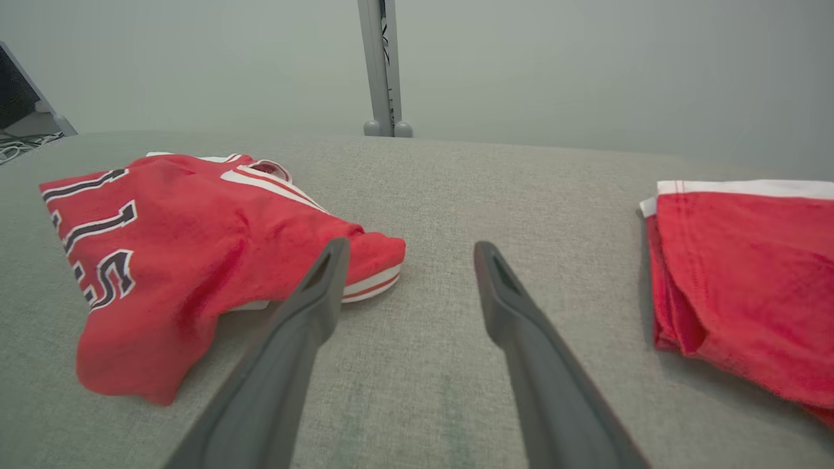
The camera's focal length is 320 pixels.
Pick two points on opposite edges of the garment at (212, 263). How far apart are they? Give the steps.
Actual span ≈ 15.3 cm
Opposite edges: (86, 299), (356, 224)
Apparent span = √((356 − 86)² + (299 − 224)²) = 280 px
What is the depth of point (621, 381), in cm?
16.5
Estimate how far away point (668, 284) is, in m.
0.180
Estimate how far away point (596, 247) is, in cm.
23.0
